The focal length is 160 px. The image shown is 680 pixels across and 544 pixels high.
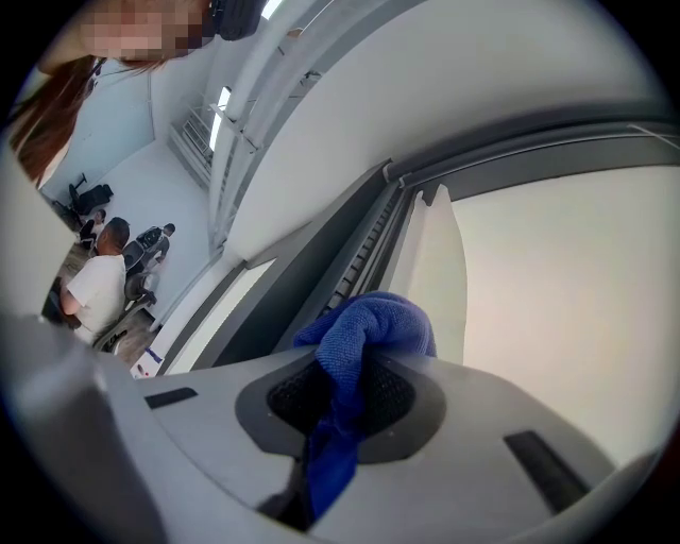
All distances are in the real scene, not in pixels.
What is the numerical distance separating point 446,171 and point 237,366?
0.289 m

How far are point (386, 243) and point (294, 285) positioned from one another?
0.344 feet

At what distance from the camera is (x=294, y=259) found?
142 millimetres

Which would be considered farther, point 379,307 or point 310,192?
point 310,192

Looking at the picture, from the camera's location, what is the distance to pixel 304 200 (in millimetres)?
554

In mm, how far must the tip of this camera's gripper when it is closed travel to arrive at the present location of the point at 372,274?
71

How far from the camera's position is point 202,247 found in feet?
8.293

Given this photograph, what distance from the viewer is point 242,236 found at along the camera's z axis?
1.086 meters

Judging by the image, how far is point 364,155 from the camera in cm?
34.7

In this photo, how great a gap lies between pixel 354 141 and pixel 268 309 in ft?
1.334

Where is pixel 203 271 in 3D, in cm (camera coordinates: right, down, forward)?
(-239.1, 7.3, 224.4)

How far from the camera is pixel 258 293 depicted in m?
0.128

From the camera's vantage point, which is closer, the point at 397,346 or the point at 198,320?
the point at 397,346

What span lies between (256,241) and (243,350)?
110.2 centimetres

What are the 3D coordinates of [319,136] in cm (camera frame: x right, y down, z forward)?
(-6.2, -34.1, 34.8)

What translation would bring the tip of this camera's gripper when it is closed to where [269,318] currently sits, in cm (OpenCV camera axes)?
(-5.1, -1.3, 1.0)

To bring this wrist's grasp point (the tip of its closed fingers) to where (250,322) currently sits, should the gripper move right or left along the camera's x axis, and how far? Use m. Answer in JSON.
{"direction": "left", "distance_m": 0.063}

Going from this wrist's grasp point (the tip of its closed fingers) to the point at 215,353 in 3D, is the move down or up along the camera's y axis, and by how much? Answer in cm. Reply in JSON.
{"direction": "down", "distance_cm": 2.2}

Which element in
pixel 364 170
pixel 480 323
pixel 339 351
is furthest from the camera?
pixel 364 170

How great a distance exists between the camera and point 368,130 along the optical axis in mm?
295

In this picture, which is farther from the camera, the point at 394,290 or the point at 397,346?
the point at 394,290

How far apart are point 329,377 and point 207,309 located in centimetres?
193.4

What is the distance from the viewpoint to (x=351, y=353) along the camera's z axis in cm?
8.5

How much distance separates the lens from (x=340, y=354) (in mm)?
83

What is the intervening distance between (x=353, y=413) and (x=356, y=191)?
245mm

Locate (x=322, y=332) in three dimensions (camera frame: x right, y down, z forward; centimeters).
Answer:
(-1.3, 4.2, 10.0)

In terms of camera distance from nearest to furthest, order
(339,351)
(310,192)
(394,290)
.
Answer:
1. (339,351)
2. (394,290)
3. (310,192)
